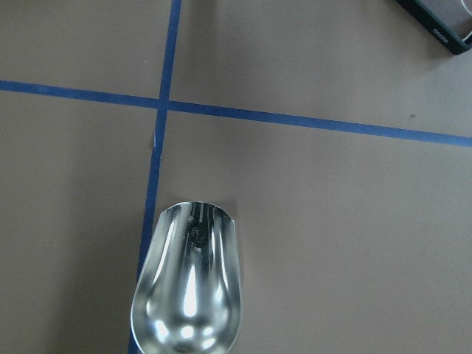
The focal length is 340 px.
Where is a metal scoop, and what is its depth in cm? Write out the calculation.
Position in the image: (186, 307)
Edges: (139, 278), (240, 278)
Size in pixels = 240 - 139 = 101 px
True size ≈ 9.2 cm
Depth = focal length * true size / size in pixels = 340 * 9.2 / 101 = 31.0 cm
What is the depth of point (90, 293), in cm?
33.6
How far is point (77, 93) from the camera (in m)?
0.344
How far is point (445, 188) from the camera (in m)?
0.355
